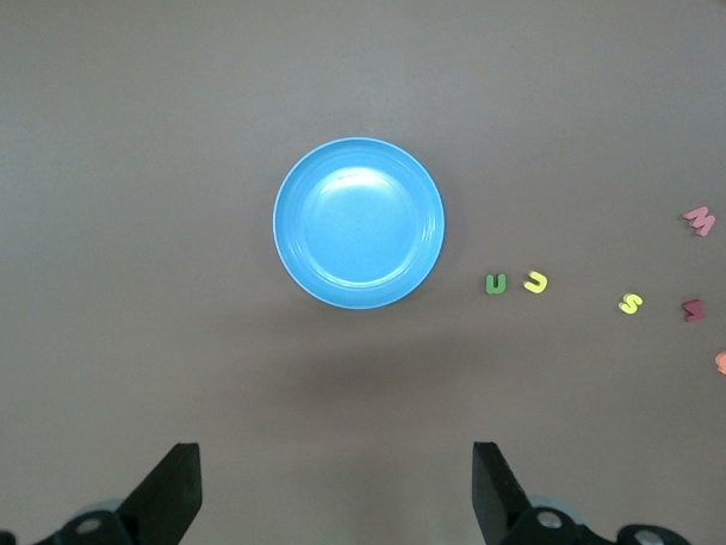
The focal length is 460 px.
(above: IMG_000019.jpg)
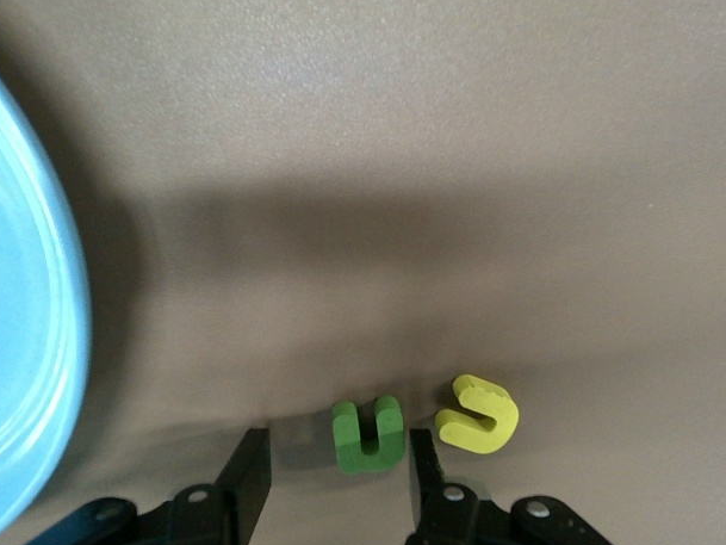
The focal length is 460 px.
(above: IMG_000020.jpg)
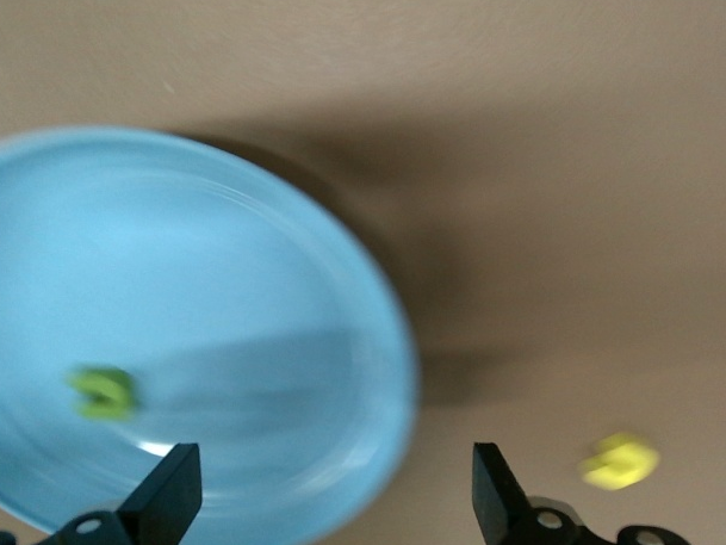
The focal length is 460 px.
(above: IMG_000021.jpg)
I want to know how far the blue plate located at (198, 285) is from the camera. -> 18 cm
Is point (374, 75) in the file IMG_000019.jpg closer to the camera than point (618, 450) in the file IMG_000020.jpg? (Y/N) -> N
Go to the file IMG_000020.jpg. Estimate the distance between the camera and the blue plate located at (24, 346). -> 13 cm
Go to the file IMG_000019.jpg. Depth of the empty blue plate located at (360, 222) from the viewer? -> 55 cm
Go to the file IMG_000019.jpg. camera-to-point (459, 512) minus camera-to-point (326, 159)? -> 8 cm
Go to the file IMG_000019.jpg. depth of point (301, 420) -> 60 cm
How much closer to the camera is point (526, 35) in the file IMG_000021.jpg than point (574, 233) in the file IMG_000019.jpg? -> 40 cm
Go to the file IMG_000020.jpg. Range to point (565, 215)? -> 14 cm
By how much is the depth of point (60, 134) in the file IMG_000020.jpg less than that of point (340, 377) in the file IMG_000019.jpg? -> 46 cm
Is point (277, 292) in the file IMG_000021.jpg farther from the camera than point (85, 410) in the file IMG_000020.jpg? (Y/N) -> Y
